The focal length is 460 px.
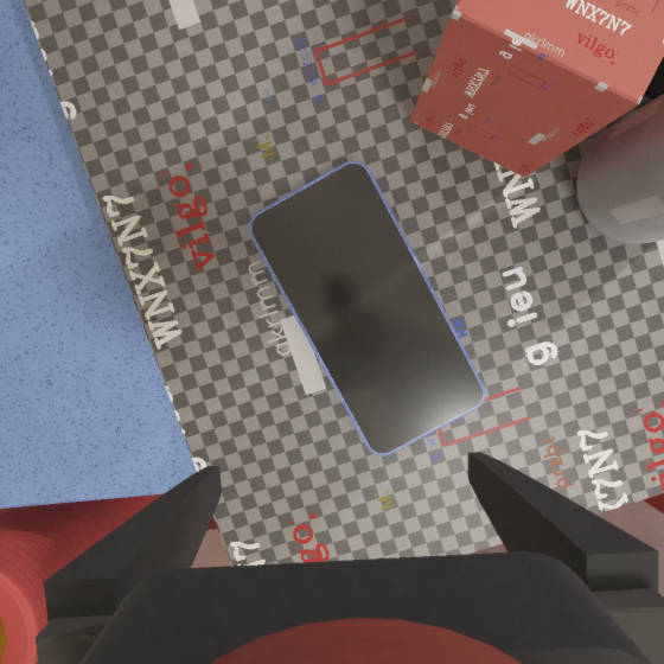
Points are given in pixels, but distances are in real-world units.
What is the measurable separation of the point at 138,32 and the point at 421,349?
0.232 m

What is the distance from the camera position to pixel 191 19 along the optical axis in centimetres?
24.7

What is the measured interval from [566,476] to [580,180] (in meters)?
0.165

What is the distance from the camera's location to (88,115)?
252 mm

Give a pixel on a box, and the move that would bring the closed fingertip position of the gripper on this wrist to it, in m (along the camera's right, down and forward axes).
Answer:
(538, 75), offset (0.070, -0.144, -0.004)

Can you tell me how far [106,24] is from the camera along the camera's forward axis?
0.814ft

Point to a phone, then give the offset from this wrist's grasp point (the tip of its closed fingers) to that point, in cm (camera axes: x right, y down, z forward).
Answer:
[366, 308], offset (1.5, -6.5, 8.2)

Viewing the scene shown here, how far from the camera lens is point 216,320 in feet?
0.852

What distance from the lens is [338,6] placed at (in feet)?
0.805

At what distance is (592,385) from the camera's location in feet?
0.851

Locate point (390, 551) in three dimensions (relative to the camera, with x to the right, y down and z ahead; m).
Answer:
(0.035, 0.130, 0.269)

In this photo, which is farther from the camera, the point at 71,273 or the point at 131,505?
the point at 131,505

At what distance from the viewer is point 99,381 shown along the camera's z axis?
267mm

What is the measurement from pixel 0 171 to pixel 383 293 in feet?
0.744

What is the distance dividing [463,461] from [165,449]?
0.572 feet

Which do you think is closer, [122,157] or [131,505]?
[122,157]

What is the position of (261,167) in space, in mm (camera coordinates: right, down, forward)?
(-39, -91, 253)

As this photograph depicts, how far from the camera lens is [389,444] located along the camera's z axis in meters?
0.255
